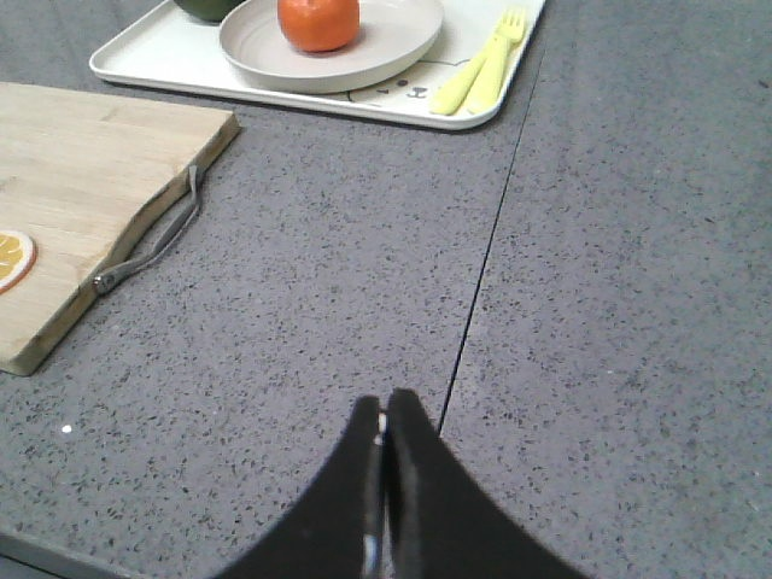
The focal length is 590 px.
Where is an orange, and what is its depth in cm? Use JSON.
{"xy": [317, 24], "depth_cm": 50.5}
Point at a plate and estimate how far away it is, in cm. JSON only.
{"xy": [398, 29], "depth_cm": 57.0}
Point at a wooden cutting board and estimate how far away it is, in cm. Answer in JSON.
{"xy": [94, 163], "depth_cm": 42.7}
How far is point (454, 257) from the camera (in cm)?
35.9
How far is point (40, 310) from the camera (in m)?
0.331
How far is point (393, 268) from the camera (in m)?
0.357
